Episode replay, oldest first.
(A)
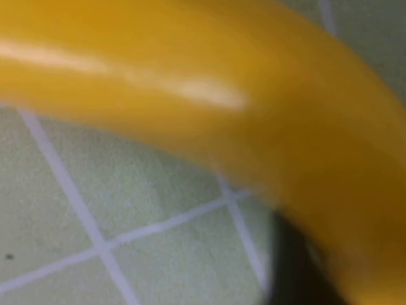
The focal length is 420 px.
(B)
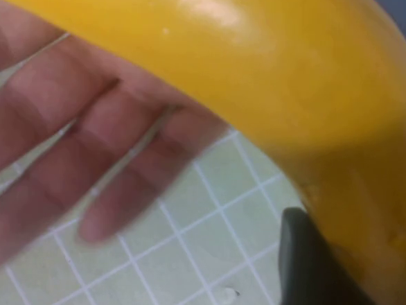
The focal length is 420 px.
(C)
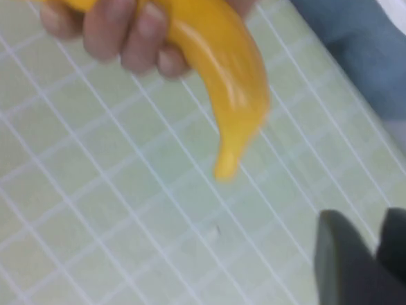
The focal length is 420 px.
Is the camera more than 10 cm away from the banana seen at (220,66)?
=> Yes
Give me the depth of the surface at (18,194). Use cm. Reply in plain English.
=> Relative to the camera, the surface at (18,194) sits at a depth of 37.8 cm.
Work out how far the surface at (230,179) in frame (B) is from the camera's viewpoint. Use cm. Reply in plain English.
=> Seen from the camera, the surface at (230,179) in frame (B) lies at a depth of 33.8 cm.
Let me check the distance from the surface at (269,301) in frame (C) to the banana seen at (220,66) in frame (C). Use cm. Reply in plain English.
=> Measured in 3D, the distance from the surface at (269,301) in frame (C) to the banana seen at (220,66) in frame (C) is 30.9 cm.
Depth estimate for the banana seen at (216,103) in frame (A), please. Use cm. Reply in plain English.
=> The camera is separated from the banana seen at (216,103) in frame (A) by 7.9 cm.
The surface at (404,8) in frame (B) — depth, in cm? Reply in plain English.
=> The surface at (404,8) in frame (B) appears at a camera distance of 38.9 cm.
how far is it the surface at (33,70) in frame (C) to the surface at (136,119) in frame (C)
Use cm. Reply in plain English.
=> The surface at (136,119) in frame (C) lies at a distance from the surface at (33,70) in frame (C) of about 10.2 cm.
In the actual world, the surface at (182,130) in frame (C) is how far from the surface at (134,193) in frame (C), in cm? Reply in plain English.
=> As the crow flies, the surface at (182,130) in frame (C) to the surface at (134,193) in frame (C) is 7.9 cm.
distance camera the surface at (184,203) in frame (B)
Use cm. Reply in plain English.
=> Relative to the camera, the surface at (184,203) in frame (B) sits at a depth of 33.0 cm.
